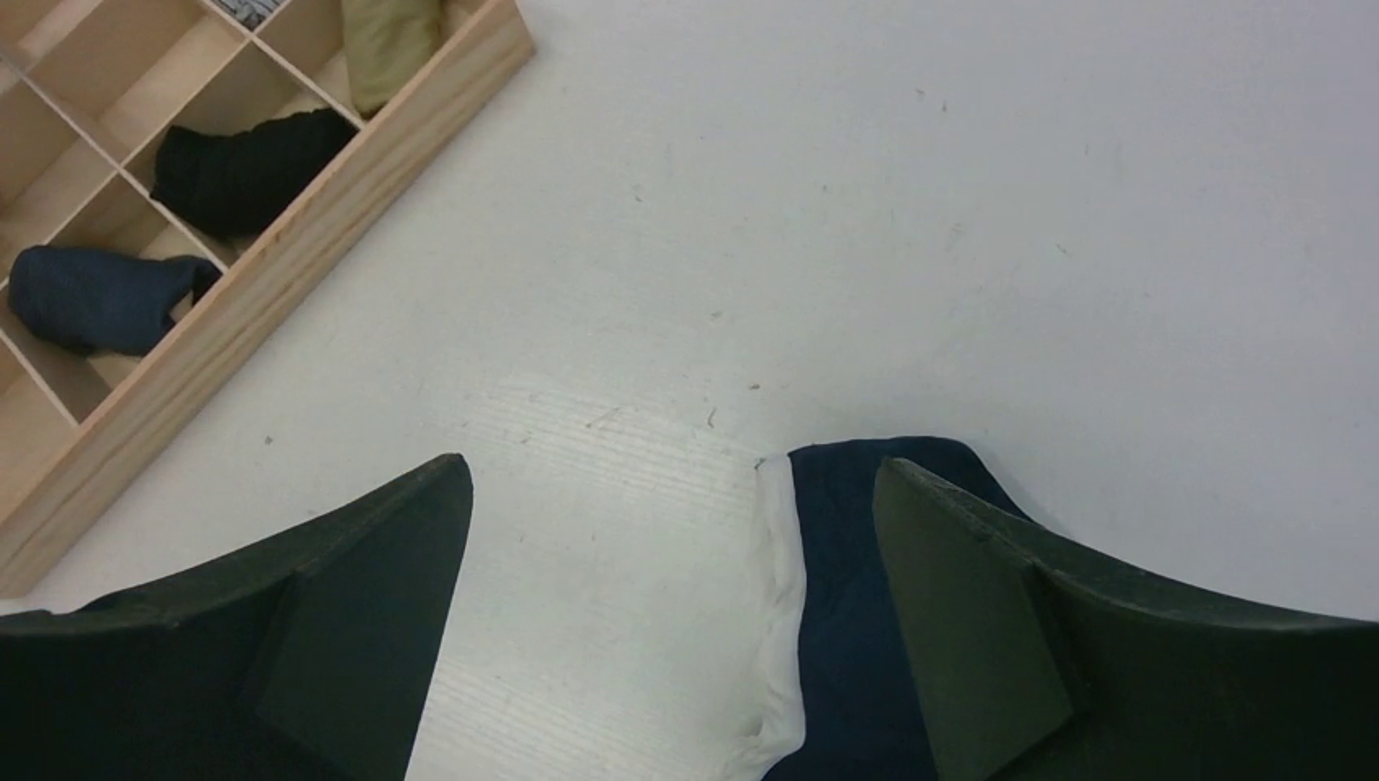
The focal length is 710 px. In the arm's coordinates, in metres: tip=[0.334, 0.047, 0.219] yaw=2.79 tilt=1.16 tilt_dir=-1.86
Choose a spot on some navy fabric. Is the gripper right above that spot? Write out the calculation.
Navy fabric: at (93, 296)
Spot straight below the gripper: (737, 543)
Error right in the picture: about -0.352 m
Error up in the picture: about 0.133 m
Picture right, in the arm's axes = (cos(yaw), sin(yaw)) = (cos(2.79), sin(2.79)) = (-0.939, 0.344)
Picture up, in the arm's axes = (-sin(yaw), cos(yaw)) = (-0.344, -0.939)
Move = error right * picture right + error up * picture up = -0.352 * (-0.939, 0.344) + 0.133 * (-0.344, -0.939) = (0.285, -0.246) m
Target = tip + move = (0.334, 0.047) + (0.285, -0.246) = (0.619, -0.199) m
Length of the move = sqrt(0.285^2 + (-0.246)^2) = 0.376 m
Lined up (within 0.02 m)? 0.376 >= 0.02, so no
